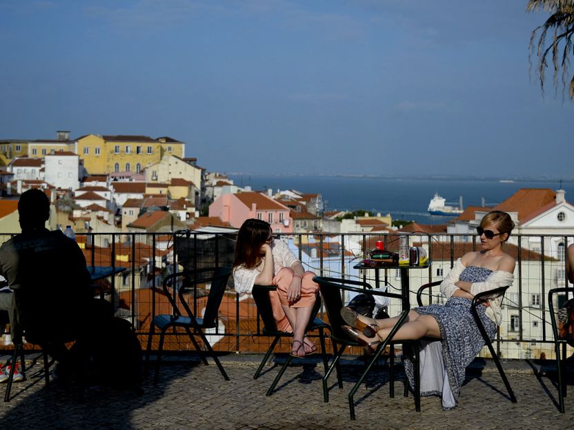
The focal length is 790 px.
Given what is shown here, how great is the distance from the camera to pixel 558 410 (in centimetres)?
522

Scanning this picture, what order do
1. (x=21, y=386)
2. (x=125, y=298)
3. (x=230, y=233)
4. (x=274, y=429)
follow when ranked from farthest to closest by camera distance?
(x=125, y=298) > (x=230, y=233) > (x=21, y=386) > (x=274, y=429)

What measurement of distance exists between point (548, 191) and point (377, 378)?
65.7 m

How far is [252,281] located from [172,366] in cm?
109

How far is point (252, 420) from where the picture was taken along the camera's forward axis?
4.97 meters

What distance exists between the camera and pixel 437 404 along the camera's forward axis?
17.4ft

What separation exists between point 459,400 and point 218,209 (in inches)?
2714

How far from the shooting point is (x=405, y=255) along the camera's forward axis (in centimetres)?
560

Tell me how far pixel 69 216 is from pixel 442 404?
58.0 meters

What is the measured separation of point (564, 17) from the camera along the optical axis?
1024 centimetres

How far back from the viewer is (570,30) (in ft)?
33.9

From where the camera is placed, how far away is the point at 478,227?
18.0 ft

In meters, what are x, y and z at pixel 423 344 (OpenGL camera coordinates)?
(0.91, -0.87, -5.29)

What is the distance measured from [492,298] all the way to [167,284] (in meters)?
2.47

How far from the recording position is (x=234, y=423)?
491 cm

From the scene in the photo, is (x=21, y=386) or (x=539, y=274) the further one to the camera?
(x=539, y=274)

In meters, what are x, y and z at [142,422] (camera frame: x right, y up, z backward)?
(-0.90, -1.30, -4.88)

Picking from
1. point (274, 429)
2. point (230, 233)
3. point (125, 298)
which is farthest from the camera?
point (125, 298)

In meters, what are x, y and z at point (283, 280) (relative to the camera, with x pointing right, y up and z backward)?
(-0.03, -0.48, -5.78)

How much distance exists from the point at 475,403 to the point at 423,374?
0.41 m

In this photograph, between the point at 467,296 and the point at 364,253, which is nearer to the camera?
the point at 467,296

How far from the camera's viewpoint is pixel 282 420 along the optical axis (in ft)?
16.3
